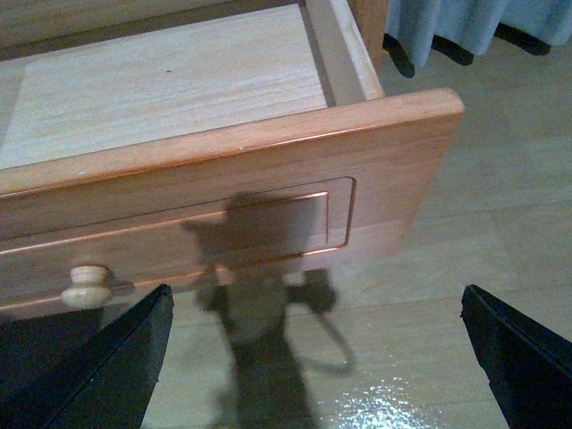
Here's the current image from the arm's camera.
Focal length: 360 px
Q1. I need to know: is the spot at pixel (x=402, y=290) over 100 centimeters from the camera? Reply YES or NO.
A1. NO

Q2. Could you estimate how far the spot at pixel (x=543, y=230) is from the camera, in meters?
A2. That's 0.546 meters.

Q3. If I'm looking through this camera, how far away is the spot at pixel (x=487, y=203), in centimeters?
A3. Estimated at 57.9 centimeters.

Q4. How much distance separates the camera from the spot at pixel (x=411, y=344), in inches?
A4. 19.3 inches from the camera.

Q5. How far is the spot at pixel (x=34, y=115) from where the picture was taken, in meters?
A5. Somewhere near 0.304 meters.

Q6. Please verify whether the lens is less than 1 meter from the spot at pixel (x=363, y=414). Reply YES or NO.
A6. YES

